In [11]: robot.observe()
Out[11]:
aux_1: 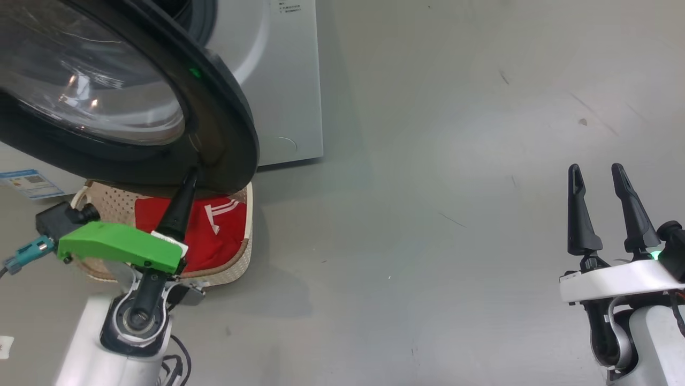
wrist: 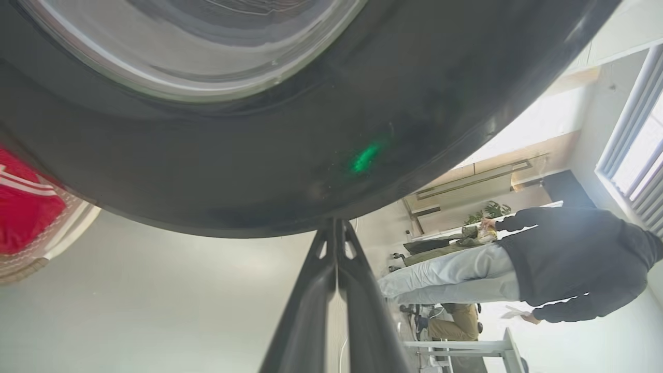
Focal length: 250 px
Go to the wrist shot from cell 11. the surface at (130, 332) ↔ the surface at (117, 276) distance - 10 centimetres
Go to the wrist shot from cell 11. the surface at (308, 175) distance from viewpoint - 16 centimetres
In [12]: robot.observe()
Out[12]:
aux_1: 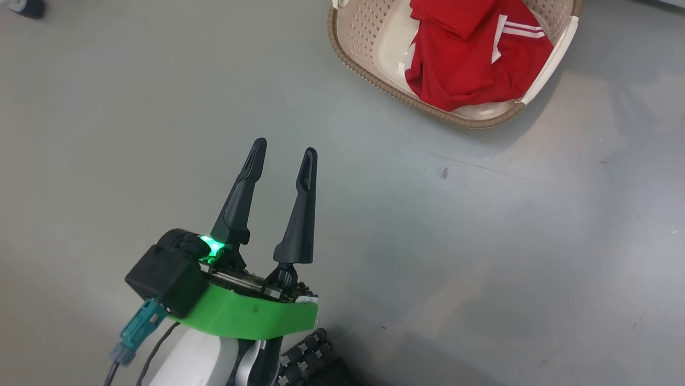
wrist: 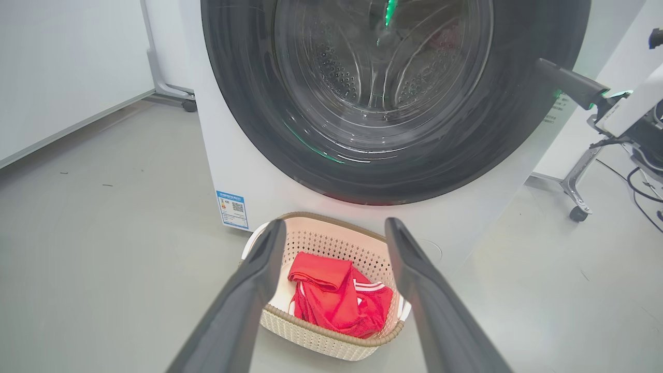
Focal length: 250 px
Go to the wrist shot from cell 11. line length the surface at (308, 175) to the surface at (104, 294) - 47 centimetres
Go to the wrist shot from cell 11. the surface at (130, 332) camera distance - 43 centimetres
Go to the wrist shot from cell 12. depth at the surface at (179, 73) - 103 centimetres
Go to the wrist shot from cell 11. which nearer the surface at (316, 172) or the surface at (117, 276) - the surface at (316, 172)
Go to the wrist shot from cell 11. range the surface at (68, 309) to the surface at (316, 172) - 46 centimetres
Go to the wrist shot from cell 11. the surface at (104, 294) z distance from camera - 40 centimetres
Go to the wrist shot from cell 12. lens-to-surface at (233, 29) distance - 33 centimetres
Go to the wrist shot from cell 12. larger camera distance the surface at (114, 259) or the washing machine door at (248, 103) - the surface at (114, 259)
